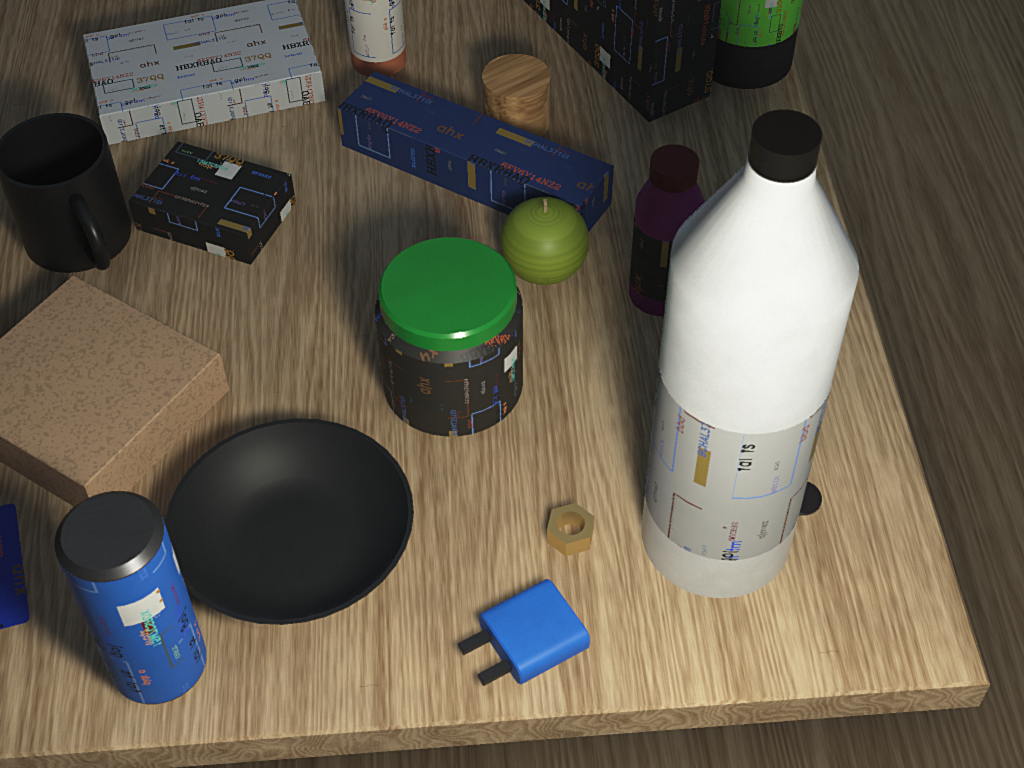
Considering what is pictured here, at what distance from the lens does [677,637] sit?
0.835m

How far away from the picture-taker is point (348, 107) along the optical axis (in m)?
1.068

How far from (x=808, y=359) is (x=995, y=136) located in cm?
157.6

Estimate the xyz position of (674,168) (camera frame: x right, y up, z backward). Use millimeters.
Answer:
(99, 132, -906)

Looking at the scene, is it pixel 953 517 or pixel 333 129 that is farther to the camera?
pixel 953 517

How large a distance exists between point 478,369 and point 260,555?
0.549 ft

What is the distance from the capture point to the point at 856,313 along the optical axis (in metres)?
0.989

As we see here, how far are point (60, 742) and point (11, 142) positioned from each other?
1.367 ft

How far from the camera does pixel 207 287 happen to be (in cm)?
100.9

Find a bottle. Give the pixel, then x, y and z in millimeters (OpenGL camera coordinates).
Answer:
(661, 223), at (93, 100, -925)

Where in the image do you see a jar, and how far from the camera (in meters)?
(450,336), 0.853 meters

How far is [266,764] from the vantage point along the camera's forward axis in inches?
60.12

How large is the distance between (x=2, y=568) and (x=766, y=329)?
47.5 cm

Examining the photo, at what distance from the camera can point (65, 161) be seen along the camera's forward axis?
1.034m

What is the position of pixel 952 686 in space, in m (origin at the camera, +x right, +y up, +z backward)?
(0.242, -0.166, -0.816)

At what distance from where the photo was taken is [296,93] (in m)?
1.116

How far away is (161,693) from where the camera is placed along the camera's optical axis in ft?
2.622

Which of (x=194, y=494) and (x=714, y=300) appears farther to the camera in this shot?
(x=194, y=494)

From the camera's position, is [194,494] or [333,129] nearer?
[194,494]
